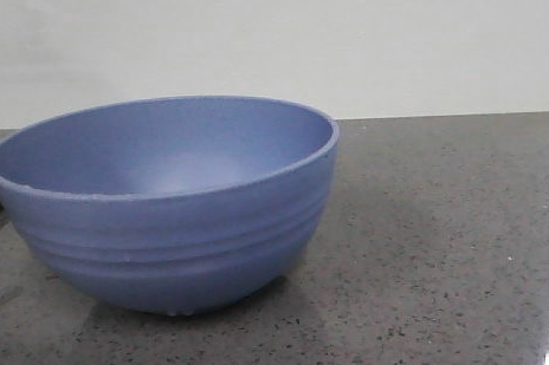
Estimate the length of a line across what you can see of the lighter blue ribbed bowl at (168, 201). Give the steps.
Actual size ≈ 11.6 cm
Edges: (8, 212), (326, 201)
Size in pixels = sqrt((326 - 8)^2 + (212 - 201)^2) = 318 px
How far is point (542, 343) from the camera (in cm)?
23.8
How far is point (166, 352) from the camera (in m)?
0.236
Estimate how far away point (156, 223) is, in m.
0.184
